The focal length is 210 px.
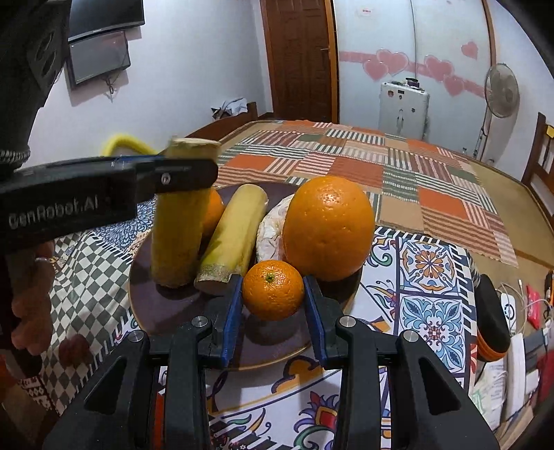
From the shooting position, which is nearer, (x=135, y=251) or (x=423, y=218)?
(x=135, y=251)

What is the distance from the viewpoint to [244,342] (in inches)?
4.64

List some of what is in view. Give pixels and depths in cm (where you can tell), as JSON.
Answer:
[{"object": "patterned cloth", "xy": [429, 287], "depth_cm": 13.9}, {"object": "pale peeled fruit", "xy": [272, 232], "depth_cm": 16.2}, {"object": "plate", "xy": [166, 312], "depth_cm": 13.8}, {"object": "dark case", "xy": [490, 318]}, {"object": "small mandarin", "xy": [273, 290], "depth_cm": 9.9}, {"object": "large orange", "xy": [327, 228], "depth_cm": 10.7}]

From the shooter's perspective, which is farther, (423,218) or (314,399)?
(423,218)

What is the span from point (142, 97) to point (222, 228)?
1.47 m

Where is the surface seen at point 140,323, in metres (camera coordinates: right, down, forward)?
(-0.089, 0.064, 0.118)

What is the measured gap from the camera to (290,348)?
104 mm

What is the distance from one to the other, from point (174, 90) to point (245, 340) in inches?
68.00

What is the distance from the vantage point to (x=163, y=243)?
0.13 meters

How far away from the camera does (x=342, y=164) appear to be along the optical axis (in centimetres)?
69.3

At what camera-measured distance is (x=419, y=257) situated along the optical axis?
6.43 inches

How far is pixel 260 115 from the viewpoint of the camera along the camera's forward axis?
248.4 cm

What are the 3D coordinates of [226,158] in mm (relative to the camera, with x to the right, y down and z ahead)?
(-177, -293, 832)

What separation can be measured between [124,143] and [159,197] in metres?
1.32

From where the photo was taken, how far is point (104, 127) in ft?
2.84

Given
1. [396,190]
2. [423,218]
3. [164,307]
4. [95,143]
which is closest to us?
[164,307]

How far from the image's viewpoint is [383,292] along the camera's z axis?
146 millimetres

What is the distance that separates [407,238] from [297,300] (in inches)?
5.88
